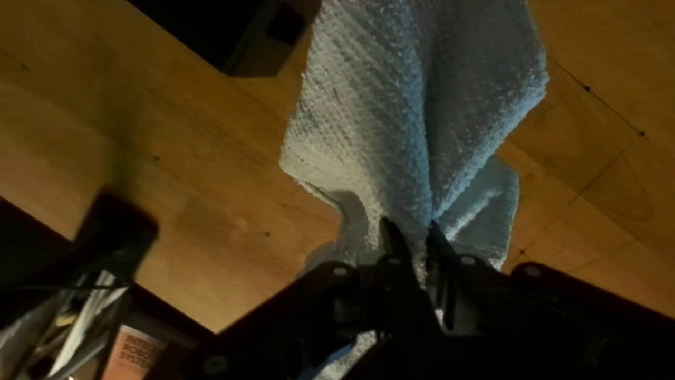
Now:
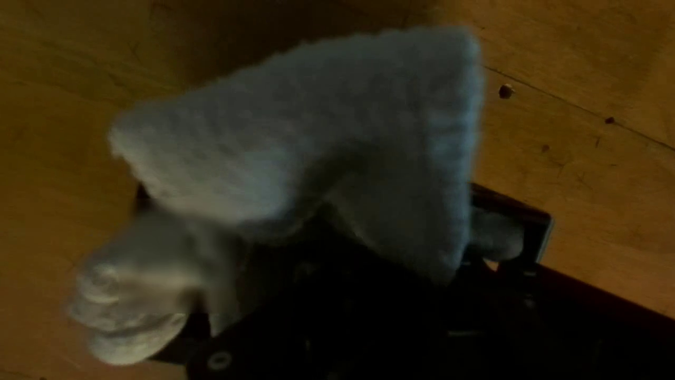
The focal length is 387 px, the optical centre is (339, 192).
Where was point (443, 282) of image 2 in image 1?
on the gripper
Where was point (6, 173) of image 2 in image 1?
out of view
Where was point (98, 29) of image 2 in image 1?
out of view
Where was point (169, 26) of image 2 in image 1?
out of view
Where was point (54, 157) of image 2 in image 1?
out of view
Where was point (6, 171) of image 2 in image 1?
out of view
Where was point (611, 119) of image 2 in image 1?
out of view
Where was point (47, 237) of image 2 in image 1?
out of view
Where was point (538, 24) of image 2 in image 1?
out of view
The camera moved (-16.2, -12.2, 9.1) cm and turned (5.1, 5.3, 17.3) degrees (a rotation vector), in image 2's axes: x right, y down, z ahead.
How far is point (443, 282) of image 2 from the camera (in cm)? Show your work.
In image 1: it moves with the camera, so can't triangulate
Depth by eye ≈ 11.5 cm
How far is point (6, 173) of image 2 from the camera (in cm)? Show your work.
In image 1: out of view, so can't triangulate
Depth by eye ≈ 23.9 cm
